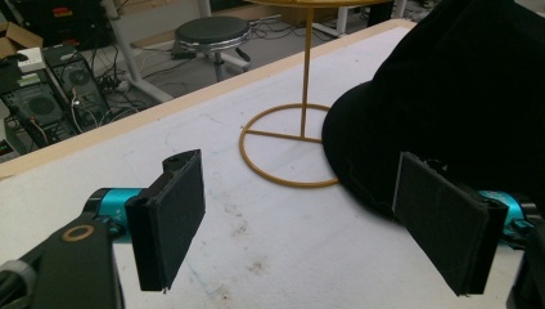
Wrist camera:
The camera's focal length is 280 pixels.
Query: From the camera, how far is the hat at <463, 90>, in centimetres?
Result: 22.7 cm
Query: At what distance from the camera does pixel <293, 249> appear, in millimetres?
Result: 246 mm
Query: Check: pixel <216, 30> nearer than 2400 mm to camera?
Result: yes
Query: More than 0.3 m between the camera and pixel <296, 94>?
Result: yes
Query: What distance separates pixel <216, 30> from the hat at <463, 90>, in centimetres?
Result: 107.2 cm
